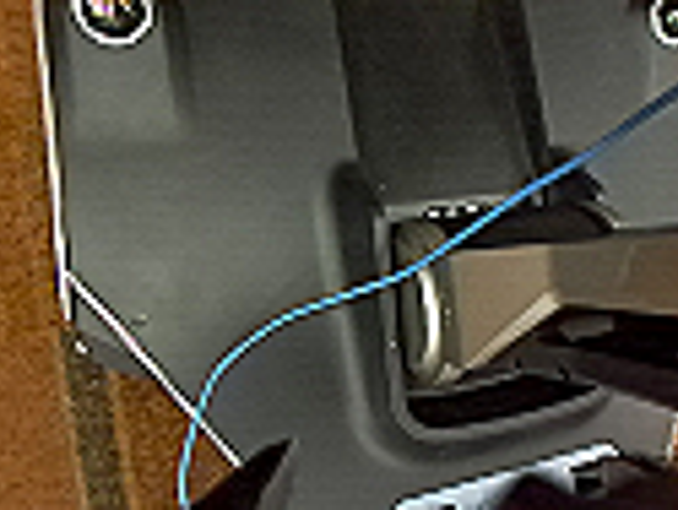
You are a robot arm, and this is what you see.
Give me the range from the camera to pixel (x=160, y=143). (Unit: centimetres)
38.1
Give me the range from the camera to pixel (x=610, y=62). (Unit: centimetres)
48.7
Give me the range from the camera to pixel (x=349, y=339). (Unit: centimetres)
37.3
